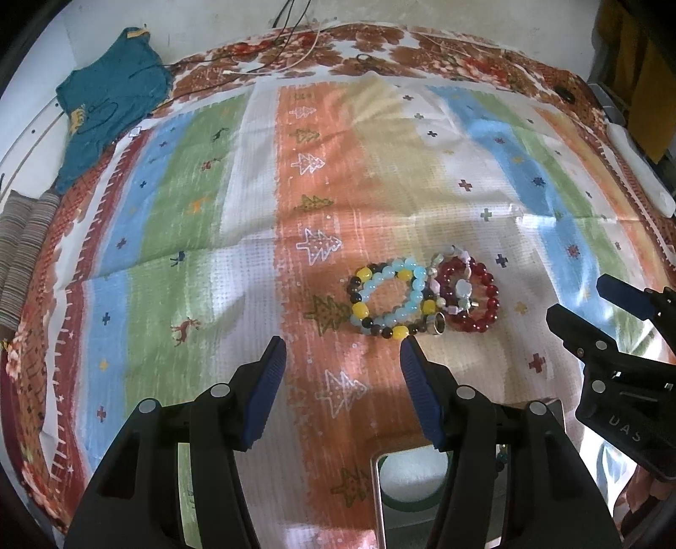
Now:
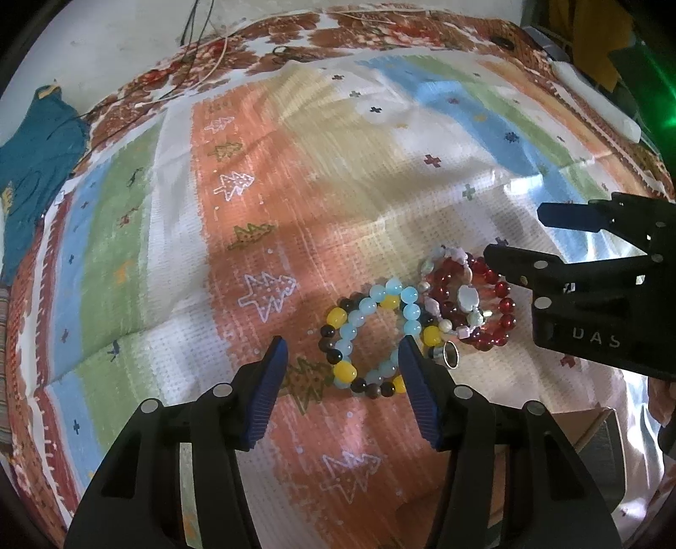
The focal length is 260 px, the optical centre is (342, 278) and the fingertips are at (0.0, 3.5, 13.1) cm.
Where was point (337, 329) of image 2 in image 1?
[362, 283]
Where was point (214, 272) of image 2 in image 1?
[282, 221]
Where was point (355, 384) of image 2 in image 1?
[366, 321]
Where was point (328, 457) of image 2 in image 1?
[329, 372]
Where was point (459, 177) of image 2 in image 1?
[481, 201]
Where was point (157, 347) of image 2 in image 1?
[221, 261]
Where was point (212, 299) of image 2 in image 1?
[276, 238]
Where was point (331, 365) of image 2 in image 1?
[352, 305]
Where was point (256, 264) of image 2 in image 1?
[315, 224]
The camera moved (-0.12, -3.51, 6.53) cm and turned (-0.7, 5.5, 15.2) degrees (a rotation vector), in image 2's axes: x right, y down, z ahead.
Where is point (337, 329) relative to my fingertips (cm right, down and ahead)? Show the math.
In image 1: (362, 283)
Lens distortion: small
With the camera's turn undone = (362, 283) rotated by (0.7, -5.5, -15.2) degrees = (337, 278)
Disparity in y = 278 − 329 = -51 px
Pixels from centre = 278 − 278 = 0 px
Depth = (focal length × move down − pixels from centre × move ahead) / disparity = (260 × (-3.51) − 0 × 6.53) / (-51) = (-912.6 − 0) / (-51) = -912.6 / (-51) = 17.9 cm
Right of the camera = (x − centre x) × depth / focal length = (337 − 342) × 17.9 / 260 = -0.3 cm
Down from the camera = (y − centre y) × depth / focal length = (329 − 278) × 17.9 / 260 = 3.5 cm
From the fingertips = (right, down, depth) − fingertips = (-0.3, 3.5, 17.9) − (0.0, 3.5, 13.1) = (-0.3, 0.0, 4.8) cm
If I closed now, would that point be between the fingertips? no
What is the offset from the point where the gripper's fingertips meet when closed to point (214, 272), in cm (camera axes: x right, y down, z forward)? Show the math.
In image 1: (282, 221)
Lens distortion: small
With the camera's turn undone = (282, 221) rotated by (0.7, -5.5, -15.2) degrees = (241, 238)
Disparity in y = 238 − 272 = -34 px
Pixels from centre = 238 − 278 = -40 px
Depth = (focal length × move down − pixels from centre × move ahead) / disparity = (260 × (-3.51) − (-40) × 6.53) / (-34) = (-912.6 − (-261.2)) / (-34) = -651.4 / (-34) = 19.2 cm
Right of the camera ≈ -10.3 cm
Down from the camera ≈ -0.5 cm
From the fingertips = (right, down, depth) − fingertips = (-10.3, -0.5, 19.2) − (0.0, 3.5, 13.1) = (-10.3, -4.0, 6.1) cm
If I closed now, would that point be between the fingertips? no
